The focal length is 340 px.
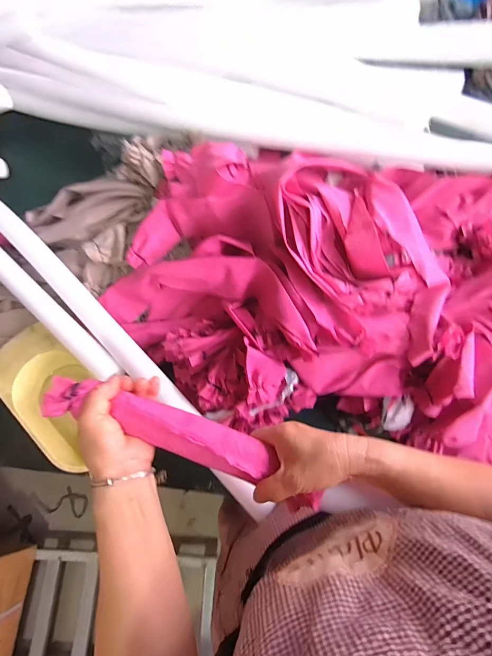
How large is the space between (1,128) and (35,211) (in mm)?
411

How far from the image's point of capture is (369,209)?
0.56 metres

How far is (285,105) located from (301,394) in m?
0.62

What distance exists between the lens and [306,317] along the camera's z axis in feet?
1.76

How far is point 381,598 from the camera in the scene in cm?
22.7

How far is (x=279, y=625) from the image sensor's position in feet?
0.78

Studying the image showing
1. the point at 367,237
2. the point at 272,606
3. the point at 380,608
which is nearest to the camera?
the point at 380,608

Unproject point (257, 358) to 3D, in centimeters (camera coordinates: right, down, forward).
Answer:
(1.8, 4.7, 52.4)

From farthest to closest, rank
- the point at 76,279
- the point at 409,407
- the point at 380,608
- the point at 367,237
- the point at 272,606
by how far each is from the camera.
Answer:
the point at 76,279 → the point at 409,407 → the point at 367,237 → the point at 272,606 → the point at 380,608

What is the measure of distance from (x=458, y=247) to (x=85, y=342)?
727 millimetres

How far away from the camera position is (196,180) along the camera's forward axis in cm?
63.9

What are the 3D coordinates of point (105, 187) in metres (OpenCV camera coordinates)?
(-0.302, -0.302, 0.723)

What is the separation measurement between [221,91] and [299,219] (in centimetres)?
39.9

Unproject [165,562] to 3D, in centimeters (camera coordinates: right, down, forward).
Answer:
(-8.0, 23.3, 33.4)

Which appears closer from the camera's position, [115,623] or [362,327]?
[115,623]

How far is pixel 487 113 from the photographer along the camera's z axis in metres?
0.61

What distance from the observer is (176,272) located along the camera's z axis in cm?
59.9

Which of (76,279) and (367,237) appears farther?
(76,279)

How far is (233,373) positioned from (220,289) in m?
0.15

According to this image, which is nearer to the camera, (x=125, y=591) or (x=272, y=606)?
(x=272, y=606)

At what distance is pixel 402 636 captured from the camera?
19.2cm

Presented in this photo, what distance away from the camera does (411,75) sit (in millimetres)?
700

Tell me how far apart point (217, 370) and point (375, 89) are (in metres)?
0.68
